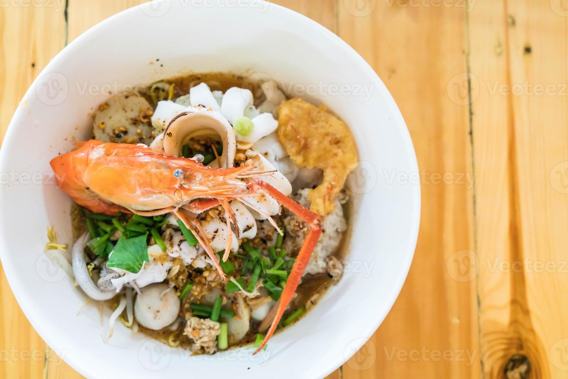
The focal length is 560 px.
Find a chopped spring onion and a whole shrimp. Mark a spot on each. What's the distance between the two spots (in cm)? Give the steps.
Chopped spring onion: at (211, 309), depth ≈ 26.6 cm
Whole shrimp: at (172, 194), depth ≈ 24.3 cm
Offset in the image plane ≈ 5.7 cm
Depth offset = 26.6 - 24.3 = 2.3 cm
Straight-line distance = sqrt(offset in the image plane^2 + depth offset^2) = sqrt(5.7^2 + 2.3^2) = 6.1 cm
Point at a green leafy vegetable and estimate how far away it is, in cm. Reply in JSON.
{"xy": [129, 254], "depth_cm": 24.7}
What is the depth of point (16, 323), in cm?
27.3
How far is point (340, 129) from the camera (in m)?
0.267
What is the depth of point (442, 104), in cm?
29.2
